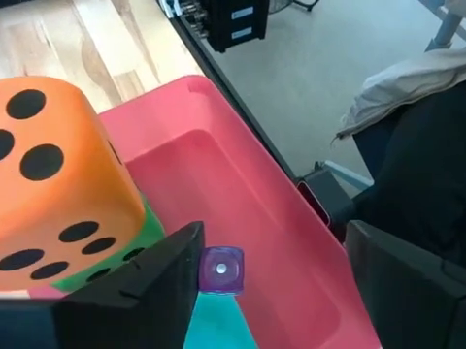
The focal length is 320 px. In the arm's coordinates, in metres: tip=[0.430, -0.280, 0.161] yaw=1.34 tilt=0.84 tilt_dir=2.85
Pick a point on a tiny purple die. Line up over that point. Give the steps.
Tiny purple die: pixel (222, 269)
Where the gripper would land: (248, 295)
Gap right in the image ≈ -0.019 m
Gap up in the image ≈ -0.016 m (measured in the arm's xy plane; from this camera angle, the point appears above the landing spot)
Image right, in the arm's axes = (cos(yaw), sin(yaw)) = (cos(1.34), sin(1.34)) = (0.229, 0.973)
Image up, in the arm's axes = (-sin(yaw), cos(yaw)) = (-0.973, 0.229)
Move = gap right × image right + gap up × image up = -0.019 × (0.229, 0.973) + (-0.016) × (-0.973, 0.229) = (0.011, -0.022) m
New position = tip + move = (0.430, -0.280) + (0.011, -0.022) = (0.441, -0.302) m
Distance to move = √(0.011² + (-0.022)²) = 0.025 m
Lined up to begin with (within 0.02 m)? 0.025 ≥ 0.02, so no
